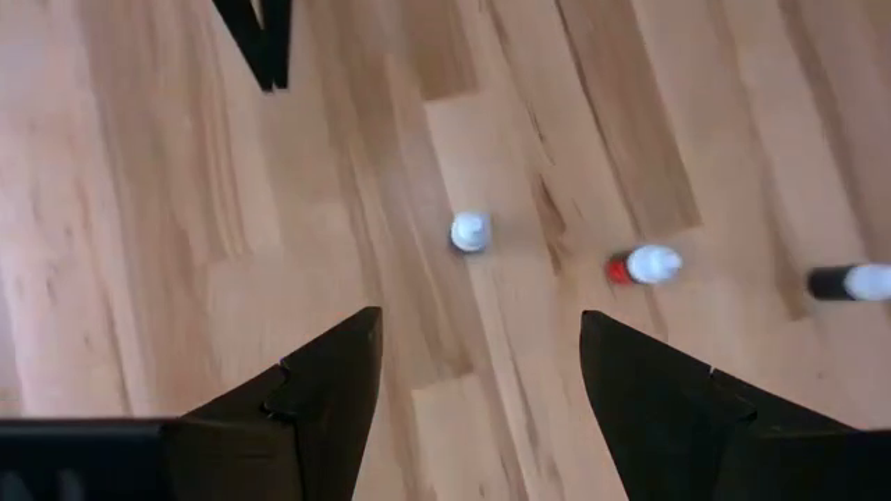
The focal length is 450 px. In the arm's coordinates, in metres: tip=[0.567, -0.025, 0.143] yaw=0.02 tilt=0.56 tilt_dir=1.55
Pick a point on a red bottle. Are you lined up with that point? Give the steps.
Red bottle: at (643, 265)
Going straight down, the gripper lands at: (463, 342)
Error right in the image ≈ 0.081 m
Error up in the image ≈ 0.033 m
Image right, in the arm's axes = (cos(yaw), sin(yaw)) = (cos(0.02), sin(0.02)) = (1.000, 0.020)
Image up, in the arm's axes = (-sin(yaw), cos(yaw)) = (-0.020, 1.000)
Move = error right · image right + error up · image up = 0.081 · (1.000, 0.020) + 0.033 · (-0.020, 1.000) = (0.080, 0.035) m
Target = tip + move = (0.567, -0.025) + (0.080, 0.035) = (0.647, 0.010) m
Distance to move = √(0.080² + 0.035²) = 0.087 m
Lined up (within 0.02 m)? 0.087 ≥ 0.02, so no
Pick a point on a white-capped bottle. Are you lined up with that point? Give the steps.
White-capped bottle: at (471, 231)
Going straight down, the gripper lands at: (463, 342)
Error right in the image ≈ 0.001 m
Error up in the image ≈ 0.046 m
Image right, in the arm's axes = (cos(yaw), sin(yaw)) = (cos(0.02), sin(0.02)) = (1.000, 0.020)
Image up, in the arm's axes = (-sin(yaw), cos(yaw)) = (-0.020, 1.000)
Move = error right · image right + error up · image up = 0.001 · (1.000, 0.020) + 0.046 · (-0.020, 1.000) = (0.000, 0.046) m
Target = tip + move = (0.567, -0.025) + (0.000, 0.046) = (0.567, 0.021) m
Distance to move = √(0.000² + 0.046²) = 0.046 m
Lined up (within 0.02 m)? 0.046 ≥ 0.02, so no
